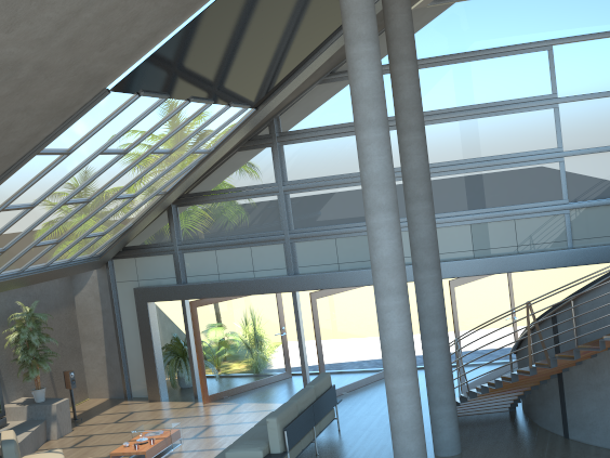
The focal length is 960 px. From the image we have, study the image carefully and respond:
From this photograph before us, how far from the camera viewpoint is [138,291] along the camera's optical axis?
1886 centimetres

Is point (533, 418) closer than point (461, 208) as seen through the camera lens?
Yes

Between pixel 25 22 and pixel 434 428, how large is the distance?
24.6ft

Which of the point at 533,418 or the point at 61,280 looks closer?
the point at 533,418

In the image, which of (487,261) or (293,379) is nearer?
(487,261)

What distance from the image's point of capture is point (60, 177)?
13.0 meters

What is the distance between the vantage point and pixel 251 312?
19055 millimetres

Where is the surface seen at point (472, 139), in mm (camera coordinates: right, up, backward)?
(2863, 1534, -16400)

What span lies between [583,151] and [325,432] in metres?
6.32

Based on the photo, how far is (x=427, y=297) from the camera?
1275 centimetres

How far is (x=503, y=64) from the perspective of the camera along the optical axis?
53.1 ft

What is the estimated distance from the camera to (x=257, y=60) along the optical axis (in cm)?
1372

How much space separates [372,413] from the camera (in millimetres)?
15778

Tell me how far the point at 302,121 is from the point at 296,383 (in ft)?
17.2

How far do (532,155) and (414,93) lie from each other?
4.25m

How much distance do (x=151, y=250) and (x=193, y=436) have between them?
4495mm

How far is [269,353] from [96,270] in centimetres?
393

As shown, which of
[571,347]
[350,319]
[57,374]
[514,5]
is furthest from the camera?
[57,374]

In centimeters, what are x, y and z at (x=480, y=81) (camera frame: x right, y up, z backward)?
(299, 249, -1629)

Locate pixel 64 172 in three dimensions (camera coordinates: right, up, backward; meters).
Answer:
(-3.22, 0.75, -12.98)

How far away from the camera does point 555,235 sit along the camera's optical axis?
53.0ft

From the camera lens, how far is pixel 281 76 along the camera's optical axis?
1523 cm

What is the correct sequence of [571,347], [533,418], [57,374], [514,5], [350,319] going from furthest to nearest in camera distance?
[57,374] → [350,319] → [514,5] → [533,418] → [571,347]
